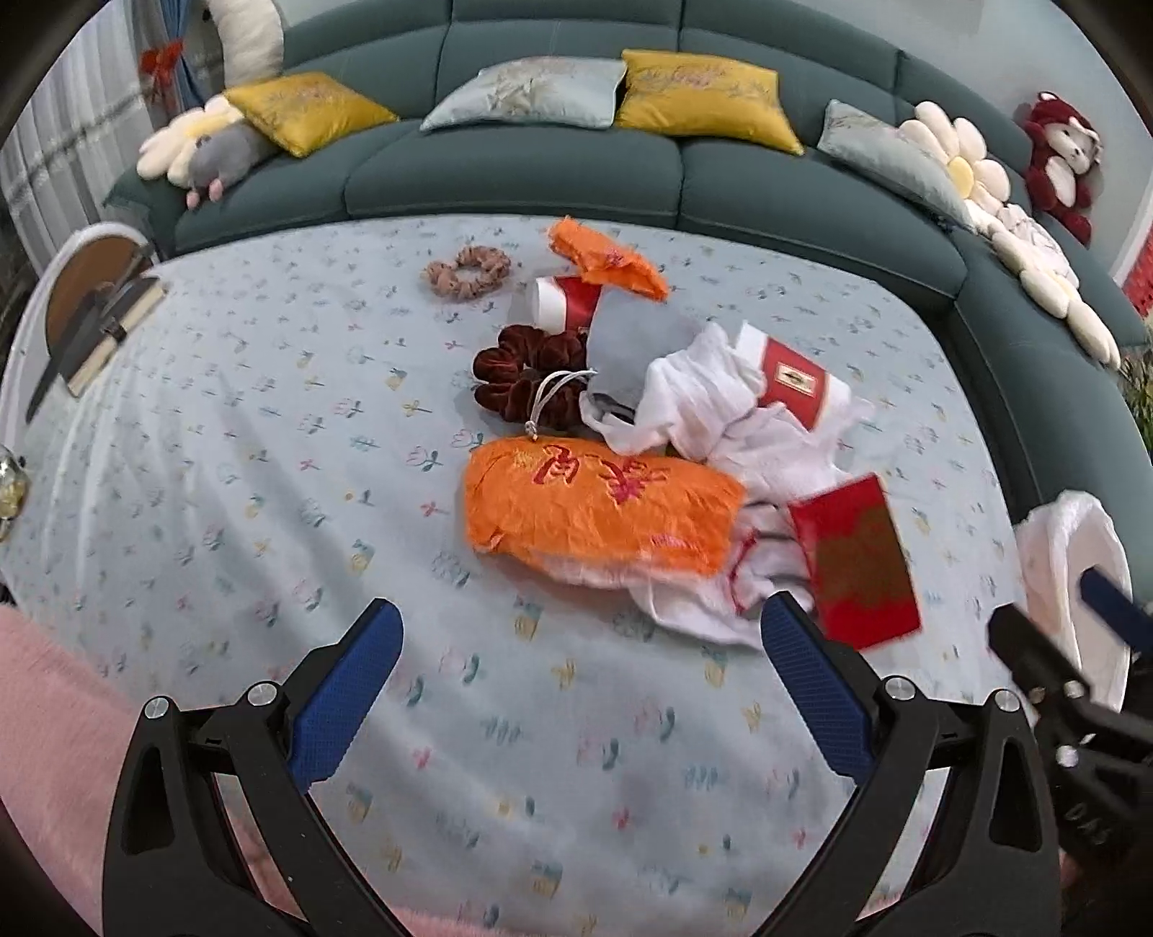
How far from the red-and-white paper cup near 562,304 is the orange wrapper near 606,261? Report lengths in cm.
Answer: Around 4.1 centimetres, point to point.
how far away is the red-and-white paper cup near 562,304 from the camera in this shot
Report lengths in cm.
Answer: Depth: 28.1 centimetres.
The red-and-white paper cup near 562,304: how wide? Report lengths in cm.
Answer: Looks like 4.4 centimetres.
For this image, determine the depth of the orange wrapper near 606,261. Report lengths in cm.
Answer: It's about 27.2 centimetres away.
